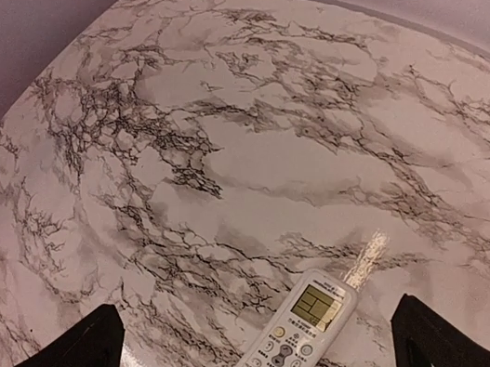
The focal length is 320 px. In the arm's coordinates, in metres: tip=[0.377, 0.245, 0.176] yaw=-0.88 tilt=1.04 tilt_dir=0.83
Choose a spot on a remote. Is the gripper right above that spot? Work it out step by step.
Remote: at (316, 310)
Going straight down, the gripper lands at: (302, 331)
Error right in the picture ≈ 0.011 m
Error up in the picture ≈ 0.015 m
Picture right, in the arm's axes = (cos(yaw), sin(yaw)) = (cos(-0.88), sin(-0.88)) = (0.637, -0.771)
Picture up, in the arm's axes = (-sin(yaw), cos(yaw)) = (0.771, 0.637)
Move = error right · picture right + error up · picture up = 0.011 · (0.637, -0.771) + 0.015 · (0.771, 0.637) = (0.019, 0.001) m
Target = tip + move = (0.377, 0.245) + (0.019, 0.001) = (0.396, 0.246) m
Length of the move = √(0.019² + 0.001²) = 0.019 m
Lined up (within 0.02 m)? 0.019 < 0.02, so yes
